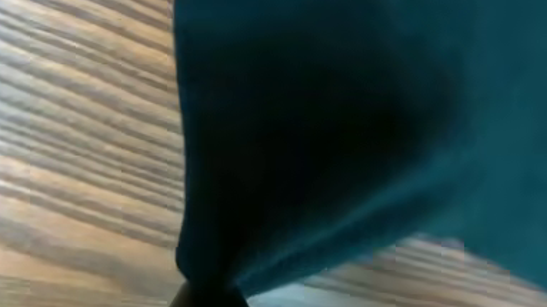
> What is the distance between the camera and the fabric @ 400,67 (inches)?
about 8.5 in
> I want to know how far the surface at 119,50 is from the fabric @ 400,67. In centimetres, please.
about 12.4 cm
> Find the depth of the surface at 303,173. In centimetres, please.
about 22.5 cm
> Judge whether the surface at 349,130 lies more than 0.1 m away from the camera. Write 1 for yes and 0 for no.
1
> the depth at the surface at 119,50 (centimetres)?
about 17.2 cm
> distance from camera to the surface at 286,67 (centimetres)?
about 20.0 cm
